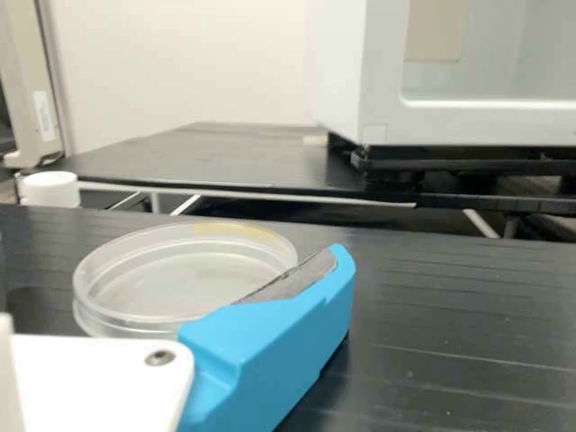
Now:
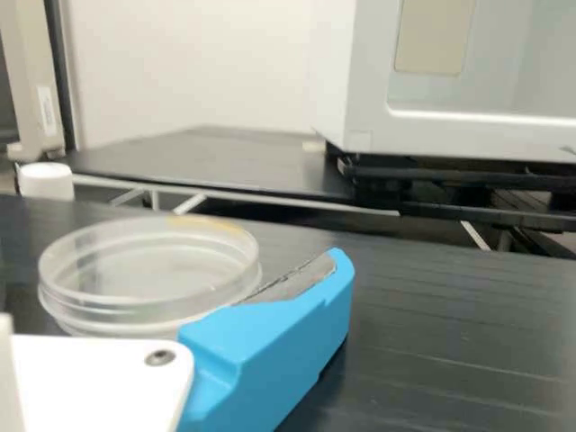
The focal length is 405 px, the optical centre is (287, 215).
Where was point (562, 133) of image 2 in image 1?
out of view
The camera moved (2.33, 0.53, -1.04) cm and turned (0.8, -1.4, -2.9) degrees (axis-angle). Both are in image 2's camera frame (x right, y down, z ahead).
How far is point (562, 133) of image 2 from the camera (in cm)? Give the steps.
Match in image 1: out of view, so can't triangulate
Depth ≈ 35.7 cm
